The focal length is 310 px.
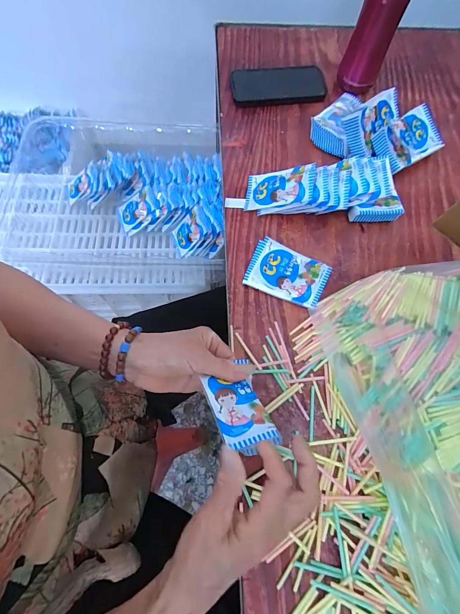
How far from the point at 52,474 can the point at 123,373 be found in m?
0.10

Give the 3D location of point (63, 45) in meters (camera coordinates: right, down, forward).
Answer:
(-0.488, -0.766, 0.924)

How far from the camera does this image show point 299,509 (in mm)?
253

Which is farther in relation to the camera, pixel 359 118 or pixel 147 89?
pixel 147 89

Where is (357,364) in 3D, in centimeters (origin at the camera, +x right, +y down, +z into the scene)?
(15.0, 6.8, 37.2)

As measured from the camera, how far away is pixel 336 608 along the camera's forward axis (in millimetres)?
307

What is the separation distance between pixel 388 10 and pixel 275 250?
0.40m

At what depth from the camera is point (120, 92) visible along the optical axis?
102.2 centimetres

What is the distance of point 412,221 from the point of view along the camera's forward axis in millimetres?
480

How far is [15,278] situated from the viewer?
33.4 cm

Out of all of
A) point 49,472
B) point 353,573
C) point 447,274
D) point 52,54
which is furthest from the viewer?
point 52,54

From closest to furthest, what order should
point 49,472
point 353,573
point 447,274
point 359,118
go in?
point 49,472, point 353,573, point 447,274, point 359,118

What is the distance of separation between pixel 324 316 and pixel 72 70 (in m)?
1.14

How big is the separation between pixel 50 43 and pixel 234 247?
3.258 ft

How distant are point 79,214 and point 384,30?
0.67 meters

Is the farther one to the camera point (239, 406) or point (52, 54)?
point (52, 54)

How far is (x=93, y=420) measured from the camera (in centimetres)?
37.6

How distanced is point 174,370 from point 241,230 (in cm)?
24.7

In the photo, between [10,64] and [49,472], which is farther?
[10,64]

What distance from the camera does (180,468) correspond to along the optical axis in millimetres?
906

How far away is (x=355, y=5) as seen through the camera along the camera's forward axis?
2.318 feet

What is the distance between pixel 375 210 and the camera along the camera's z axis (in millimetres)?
455

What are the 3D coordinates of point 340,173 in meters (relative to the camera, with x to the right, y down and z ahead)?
(0.160, -0.194, 0.457)
